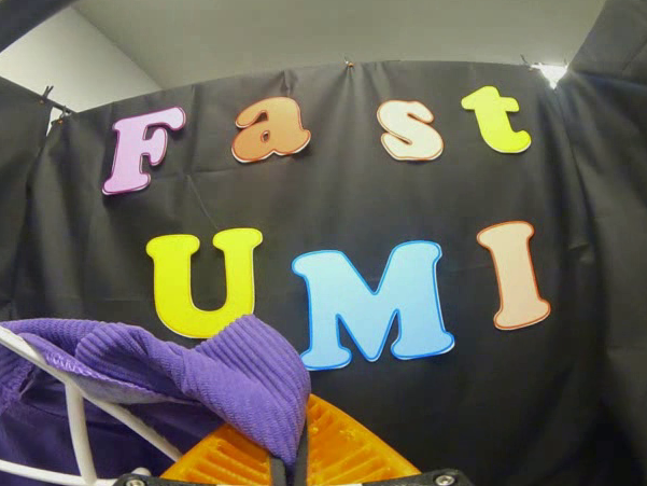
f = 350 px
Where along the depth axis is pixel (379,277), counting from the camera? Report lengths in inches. 32.5 inches.
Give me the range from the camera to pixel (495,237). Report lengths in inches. 32.3 inches.
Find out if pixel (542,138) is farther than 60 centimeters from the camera Yes.
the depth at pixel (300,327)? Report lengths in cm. 80.5 centimeters.
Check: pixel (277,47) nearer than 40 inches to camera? No.
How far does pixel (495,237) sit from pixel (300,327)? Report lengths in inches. 21.9 inches.
